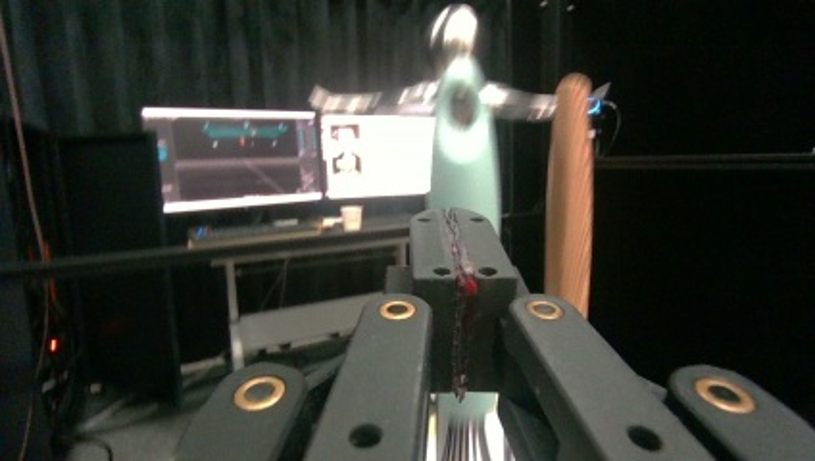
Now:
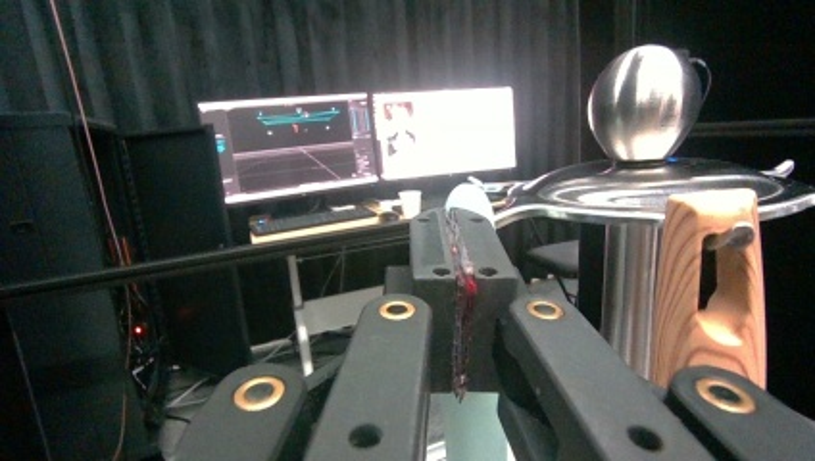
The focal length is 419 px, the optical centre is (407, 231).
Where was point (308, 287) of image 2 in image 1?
[245, 302]
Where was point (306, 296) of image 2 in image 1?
[243, 311]
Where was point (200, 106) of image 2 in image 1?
[144, 113]
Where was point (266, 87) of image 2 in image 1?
[214, 103]
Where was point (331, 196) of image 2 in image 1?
[274, 211]
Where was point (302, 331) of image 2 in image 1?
[237, 348]
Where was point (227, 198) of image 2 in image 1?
[166, 206]
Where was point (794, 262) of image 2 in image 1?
[685, 279]
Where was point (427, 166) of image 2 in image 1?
[371, 187]
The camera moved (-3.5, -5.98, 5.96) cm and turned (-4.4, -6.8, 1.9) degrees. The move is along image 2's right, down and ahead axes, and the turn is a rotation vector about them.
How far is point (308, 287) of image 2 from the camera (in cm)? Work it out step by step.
Match in image 1: (245, 302)
Lens distortion: small
Corrected for the turn = (245, 302) rotated by (4.4, 6.8, -1.9) degrees = (303, 272)
Shift in y = 272 - 287 = -15 px
Pixels from centre = 272 - 231 = 41 px
Depth = (focal length * move down - pixels from centre * move ahead) / shift = (419 * (-5.98) - 41 * 5.96) / (-15) = (-2505.62 - 244.36) / (-15) = -2749.98 / (-15) = 183.3 cm
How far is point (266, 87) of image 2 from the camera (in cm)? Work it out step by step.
Match in image 1: (214, 103)
Lens distortion: small
Corrected for the turn = (214, 103) rotated by (4.4, 6.8, -1.9) degrees = (263, 79)
Shift in y = 79 - 87 = -8 px, too small to triangulate
Depth ~ 183.5 cm
